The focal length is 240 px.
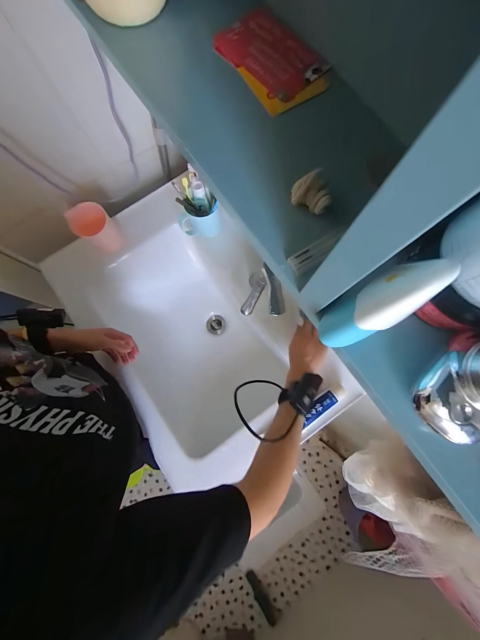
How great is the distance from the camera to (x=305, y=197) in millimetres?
172

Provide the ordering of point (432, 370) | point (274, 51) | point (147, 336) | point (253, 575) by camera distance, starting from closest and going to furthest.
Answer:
1. point (432, 370)
2. point (274, 51)
3. point (147, 336)
4. point (253, 575)

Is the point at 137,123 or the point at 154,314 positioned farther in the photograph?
the point at 154,314

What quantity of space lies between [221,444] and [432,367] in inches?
19.54

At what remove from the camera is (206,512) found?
0.931 feet

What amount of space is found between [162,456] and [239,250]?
528 millimetres

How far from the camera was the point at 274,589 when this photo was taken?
1.130 meters

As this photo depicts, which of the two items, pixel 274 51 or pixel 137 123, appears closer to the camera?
pixel 274 51

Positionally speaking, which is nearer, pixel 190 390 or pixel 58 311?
pixel 58 311

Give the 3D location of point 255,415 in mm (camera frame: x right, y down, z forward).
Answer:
(34, 216, 552)

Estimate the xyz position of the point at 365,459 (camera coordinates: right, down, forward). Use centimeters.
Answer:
(15.0, 16.7, 29.3)

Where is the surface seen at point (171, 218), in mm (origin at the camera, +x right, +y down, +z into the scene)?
(-177, -259, 627)

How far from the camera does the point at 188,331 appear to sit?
28.86 inches

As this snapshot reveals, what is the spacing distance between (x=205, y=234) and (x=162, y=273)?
165mm

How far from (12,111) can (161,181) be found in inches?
11.58

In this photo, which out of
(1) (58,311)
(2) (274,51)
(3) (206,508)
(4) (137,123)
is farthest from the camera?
(4) (137,123)

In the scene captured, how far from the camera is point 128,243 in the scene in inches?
24.68

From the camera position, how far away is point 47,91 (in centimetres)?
46.9

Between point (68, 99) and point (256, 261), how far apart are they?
0.507 m

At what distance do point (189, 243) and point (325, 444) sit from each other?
118.5 cm

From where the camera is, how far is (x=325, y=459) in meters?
1.289

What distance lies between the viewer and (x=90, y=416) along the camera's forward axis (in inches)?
11.37

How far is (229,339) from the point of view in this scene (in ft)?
2.384
